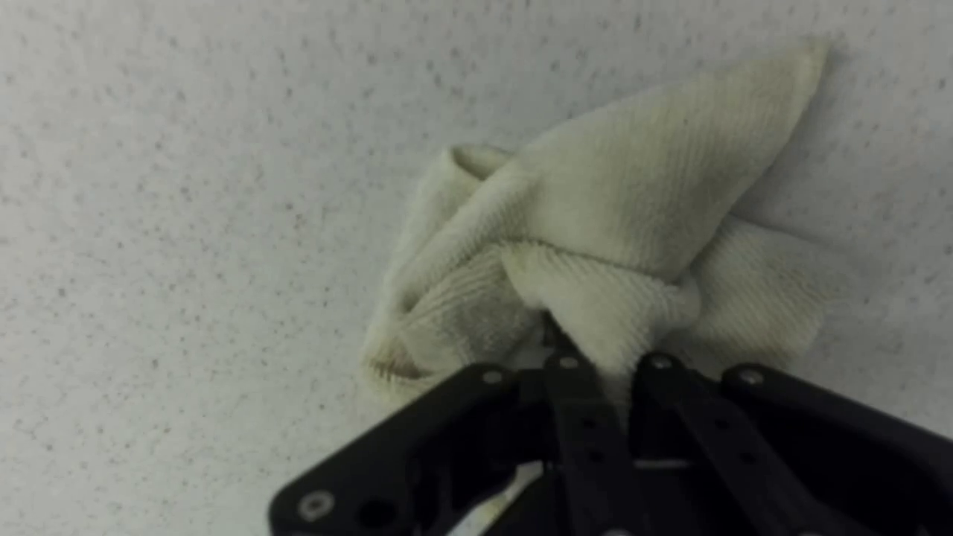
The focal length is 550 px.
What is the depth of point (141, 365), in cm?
18.2
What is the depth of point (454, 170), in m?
0.155
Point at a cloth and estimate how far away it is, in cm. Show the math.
Pixel: (581, 229)
Opposite edges: (575, 118), (634, 363)
Apparent span = sqrt((634 - 575)^2 + (363 - 118)^2) = 252 px
Physical span ≈ 6.6 cm
Depth = focal length * physical span / apparent span = 550 * 6.6 / 252 = 14.4 cm
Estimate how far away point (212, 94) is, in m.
0.149
